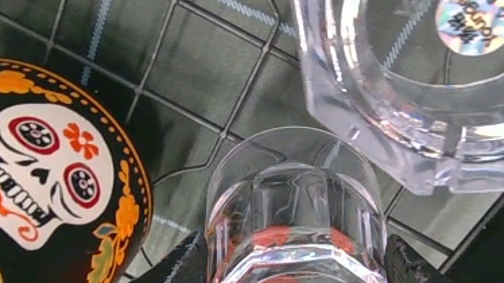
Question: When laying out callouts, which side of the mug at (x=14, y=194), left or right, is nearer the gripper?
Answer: Right.

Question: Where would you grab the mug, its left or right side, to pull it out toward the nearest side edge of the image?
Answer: Left.

